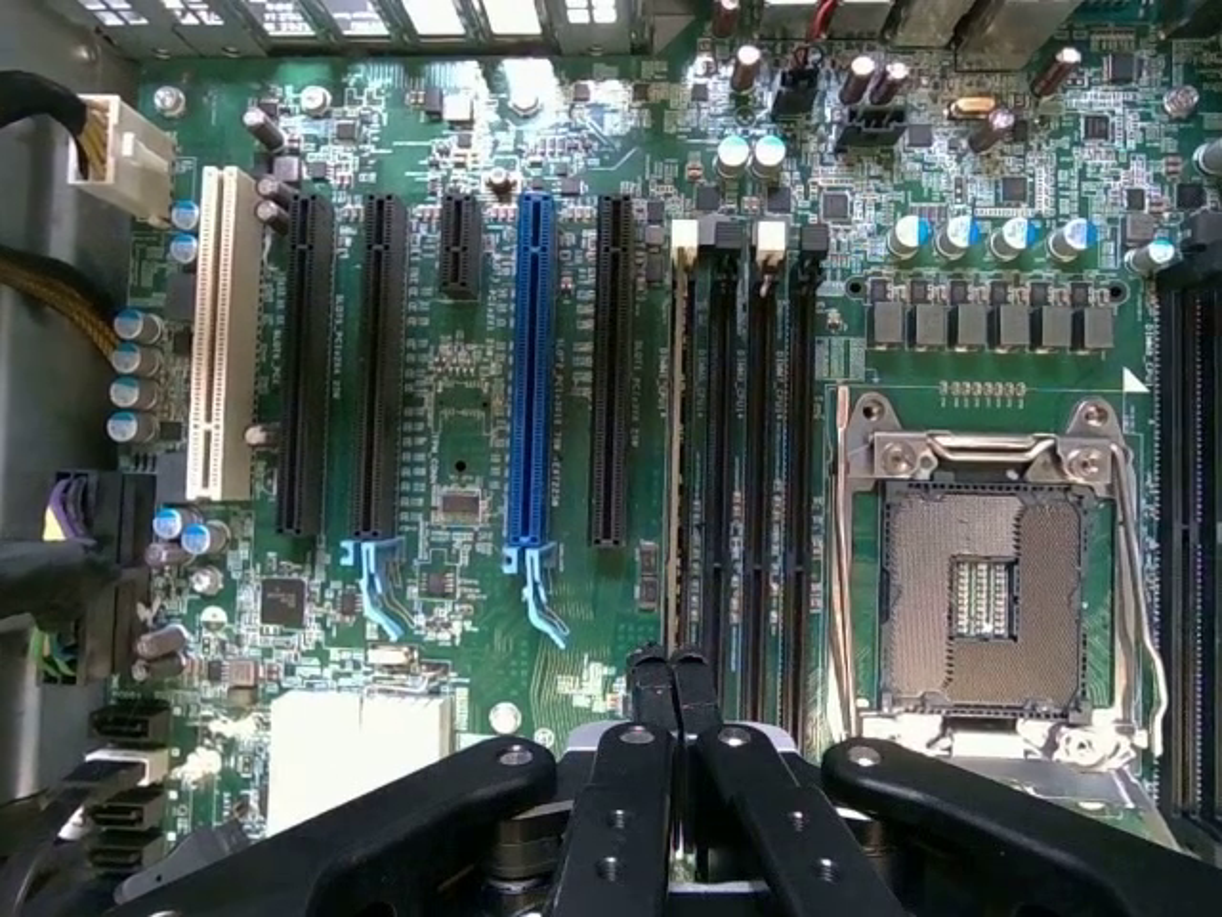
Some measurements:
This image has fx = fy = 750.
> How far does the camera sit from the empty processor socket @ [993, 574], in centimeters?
18.8 centimeters
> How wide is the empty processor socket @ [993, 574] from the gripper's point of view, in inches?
1.9 inches
